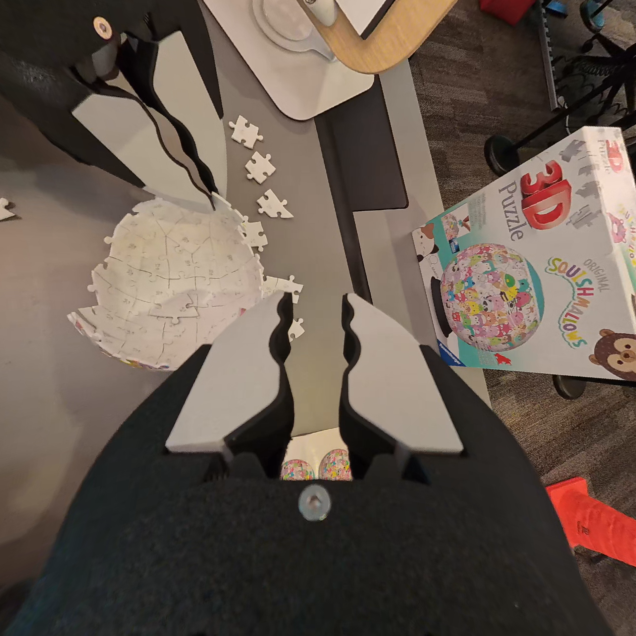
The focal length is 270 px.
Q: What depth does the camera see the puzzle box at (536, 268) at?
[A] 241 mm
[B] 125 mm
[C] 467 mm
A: A
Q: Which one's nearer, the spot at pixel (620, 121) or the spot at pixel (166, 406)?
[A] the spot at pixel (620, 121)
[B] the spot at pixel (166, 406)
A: B
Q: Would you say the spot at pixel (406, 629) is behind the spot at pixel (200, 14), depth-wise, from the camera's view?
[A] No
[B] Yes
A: A
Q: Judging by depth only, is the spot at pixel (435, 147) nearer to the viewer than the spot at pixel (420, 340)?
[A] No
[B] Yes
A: A
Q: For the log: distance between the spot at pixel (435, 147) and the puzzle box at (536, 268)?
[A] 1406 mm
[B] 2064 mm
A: A
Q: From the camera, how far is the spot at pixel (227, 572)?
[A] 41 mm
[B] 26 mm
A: A
